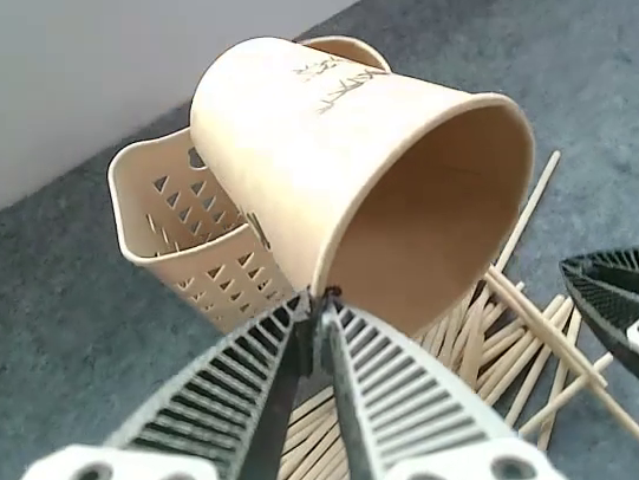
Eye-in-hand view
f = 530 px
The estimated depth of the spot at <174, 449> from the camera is 8.6 cm.
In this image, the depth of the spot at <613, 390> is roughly 31.4 cm.
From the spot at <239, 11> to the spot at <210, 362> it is 44.5 cm.
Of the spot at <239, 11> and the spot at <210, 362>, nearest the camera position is the spot at <210, 362>.
